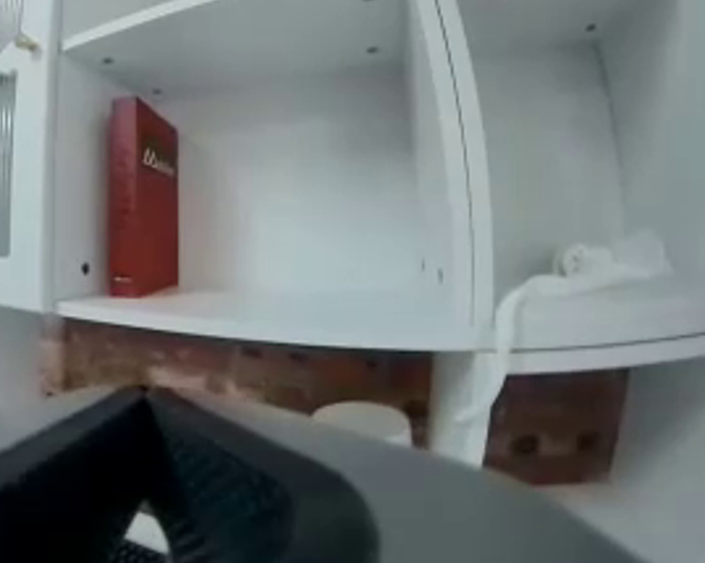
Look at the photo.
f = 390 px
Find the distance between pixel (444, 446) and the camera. The depth is 16.7 in.
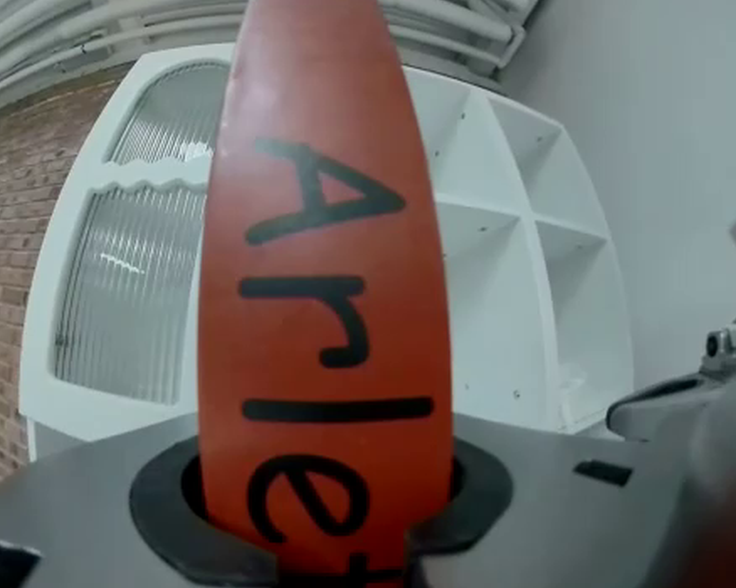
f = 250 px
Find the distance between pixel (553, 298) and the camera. The depth is 23.0 in.
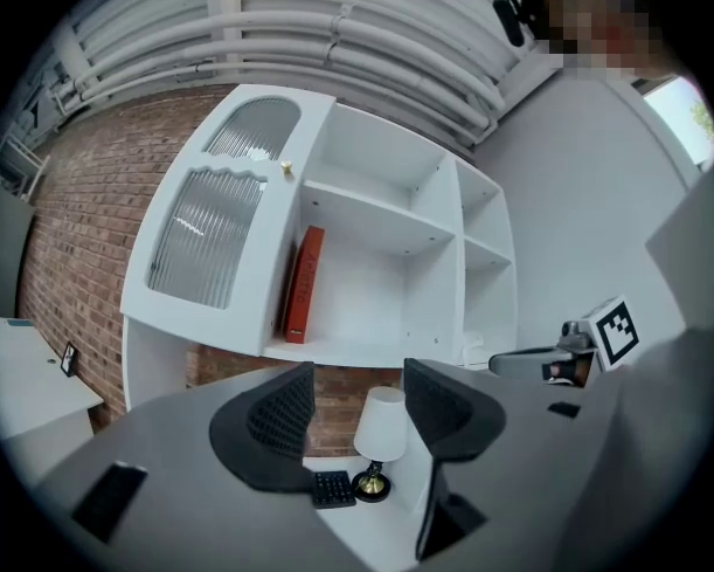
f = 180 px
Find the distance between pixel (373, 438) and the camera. The depth is 15.1 in.
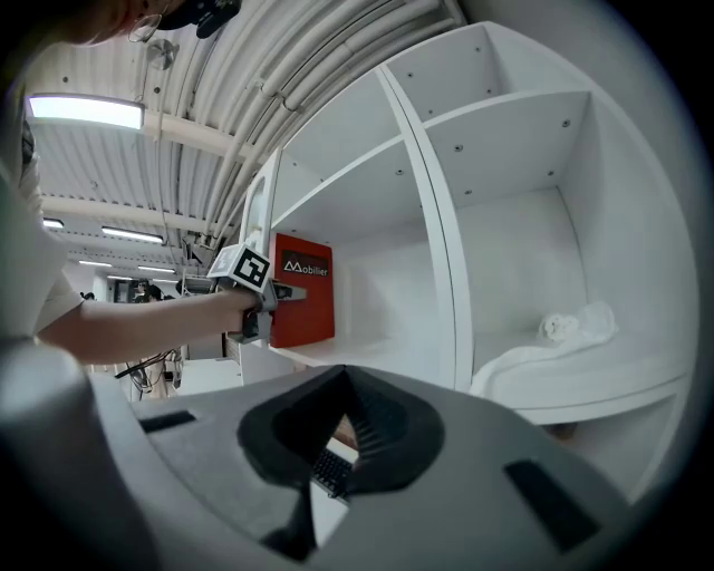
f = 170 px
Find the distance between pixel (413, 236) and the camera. The depth is 16.2 in.
